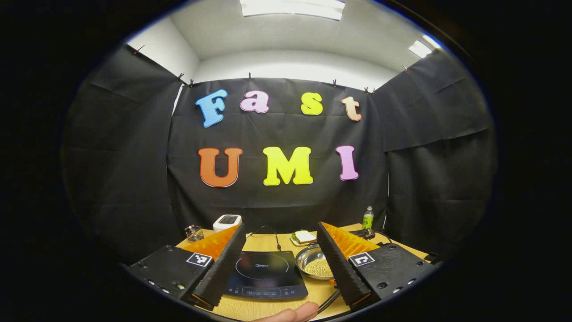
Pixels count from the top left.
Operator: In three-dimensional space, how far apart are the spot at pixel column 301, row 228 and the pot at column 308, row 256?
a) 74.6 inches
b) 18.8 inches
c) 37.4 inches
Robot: b) 18.8 inches
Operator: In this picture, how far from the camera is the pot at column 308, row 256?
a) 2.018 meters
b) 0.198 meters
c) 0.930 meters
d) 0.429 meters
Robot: d) 0.429 meters
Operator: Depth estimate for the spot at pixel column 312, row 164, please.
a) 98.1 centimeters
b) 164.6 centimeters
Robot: a) 98.1 centimeters
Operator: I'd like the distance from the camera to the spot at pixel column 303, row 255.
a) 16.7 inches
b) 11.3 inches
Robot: a) 16.7 inches
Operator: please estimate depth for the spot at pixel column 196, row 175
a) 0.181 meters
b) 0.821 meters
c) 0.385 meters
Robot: b) 0.821 meters
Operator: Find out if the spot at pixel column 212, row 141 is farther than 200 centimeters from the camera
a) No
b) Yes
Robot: a) No
